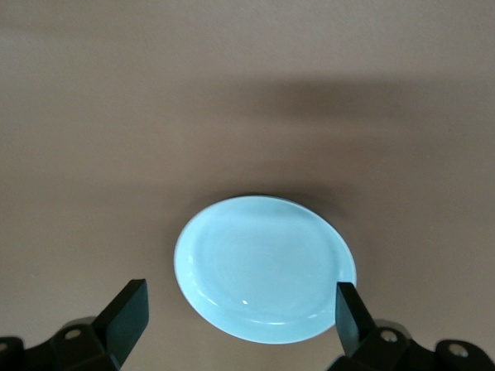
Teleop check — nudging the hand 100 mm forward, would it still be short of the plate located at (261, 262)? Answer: yes
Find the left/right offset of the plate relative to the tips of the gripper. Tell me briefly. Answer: Roughly 7 mm right for the plate.
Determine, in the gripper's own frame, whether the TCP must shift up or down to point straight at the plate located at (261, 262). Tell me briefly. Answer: The gripper should go down.
